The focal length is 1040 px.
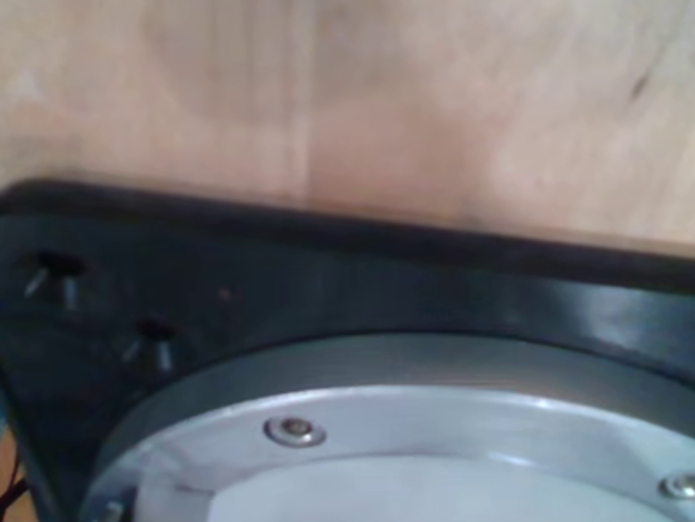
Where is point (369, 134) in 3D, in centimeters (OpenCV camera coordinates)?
(0.3, -1.5, 12.1)

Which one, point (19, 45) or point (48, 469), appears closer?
point (19, 45)

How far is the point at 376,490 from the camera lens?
0.448 feet

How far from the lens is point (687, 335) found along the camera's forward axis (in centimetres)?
13.3

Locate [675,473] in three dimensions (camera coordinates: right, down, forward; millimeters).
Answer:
(44, 28, 144)

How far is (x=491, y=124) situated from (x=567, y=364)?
33 mm

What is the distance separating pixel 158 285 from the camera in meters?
0.14

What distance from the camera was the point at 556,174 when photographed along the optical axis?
0.12m

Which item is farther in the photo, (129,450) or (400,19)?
(129,450)

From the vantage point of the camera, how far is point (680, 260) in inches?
5.16

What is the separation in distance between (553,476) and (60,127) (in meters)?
0.08

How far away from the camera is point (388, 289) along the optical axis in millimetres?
132

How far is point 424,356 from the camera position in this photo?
13.1cm

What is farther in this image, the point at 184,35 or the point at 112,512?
the point at 112,512

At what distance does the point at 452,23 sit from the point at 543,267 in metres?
0.04

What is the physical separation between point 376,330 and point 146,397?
0.117 feet

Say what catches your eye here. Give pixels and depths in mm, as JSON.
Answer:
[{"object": "black base plate", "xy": [435, 287], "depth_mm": 130}]

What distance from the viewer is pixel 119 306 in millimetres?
140
